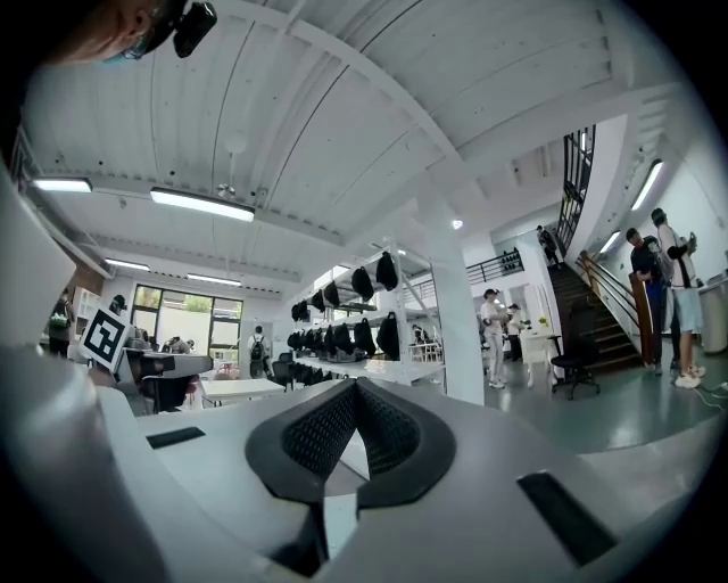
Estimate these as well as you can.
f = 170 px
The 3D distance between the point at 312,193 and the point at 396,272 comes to 1.5 meters.
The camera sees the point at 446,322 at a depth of 1.2 meters.
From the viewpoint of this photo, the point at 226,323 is 4.3 meters away.
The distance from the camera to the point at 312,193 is 1.8 meters.
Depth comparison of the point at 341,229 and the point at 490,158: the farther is the point at 341,229.
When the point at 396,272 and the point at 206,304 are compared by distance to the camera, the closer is the point at 396,272.
